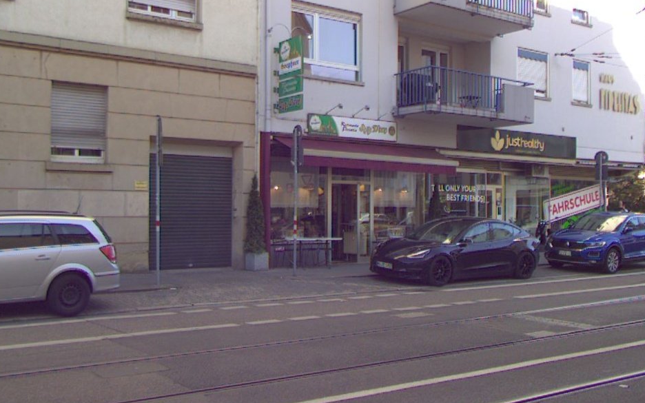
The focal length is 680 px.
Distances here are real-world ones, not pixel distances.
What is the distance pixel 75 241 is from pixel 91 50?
5.44m

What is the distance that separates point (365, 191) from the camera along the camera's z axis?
19326 millimetres

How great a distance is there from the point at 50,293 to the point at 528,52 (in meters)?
18.1

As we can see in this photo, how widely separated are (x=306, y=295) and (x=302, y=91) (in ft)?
22.5

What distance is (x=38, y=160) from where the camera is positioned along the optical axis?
13.5 metres

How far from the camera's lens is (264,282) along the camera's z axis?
44.0ft

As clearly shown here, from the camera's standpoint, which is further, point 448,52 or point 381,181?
point 448,52

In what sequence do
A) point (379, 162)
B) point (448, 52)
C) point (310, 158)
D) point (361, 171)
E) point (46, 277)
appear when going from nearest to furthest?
1. point (46, 277)
2. point (310, 158)
3. point (379, 162)
4. point (361, 171)
5. point (448, 52)

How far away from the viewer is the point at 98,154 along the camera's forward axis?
14.5m

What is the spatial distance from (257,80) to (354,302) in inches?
291

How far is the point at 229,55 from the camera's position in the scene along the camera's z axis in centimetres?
1617

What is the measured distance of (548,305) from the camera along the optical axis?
1037 centimetres

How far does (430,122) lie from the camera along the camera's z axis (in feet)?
66.3

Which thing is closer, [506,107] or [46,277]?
[46,277]

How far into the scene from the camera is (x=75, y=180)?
45.8ft

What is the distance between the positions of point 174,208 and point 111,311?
5.99 metres

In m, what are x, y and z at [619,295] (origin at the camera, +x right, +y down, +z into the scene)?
(4.92, 1.51, 11.60)

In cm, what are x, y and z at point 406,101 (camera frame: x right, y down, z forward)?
(228, -262, 1859)

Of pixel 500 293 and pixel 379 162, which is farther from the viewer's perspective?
pixel 379 162

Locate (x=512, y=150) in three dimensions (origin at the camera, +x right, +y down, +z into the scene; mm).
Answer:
(6174, -1600, 22563)

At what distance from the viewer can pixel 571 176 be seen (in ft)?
88.4

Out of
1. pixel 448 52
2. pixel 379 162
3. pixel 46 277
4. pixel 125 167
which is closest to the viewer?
pixel 46 277

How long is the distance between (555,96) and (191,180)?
45.6 ft
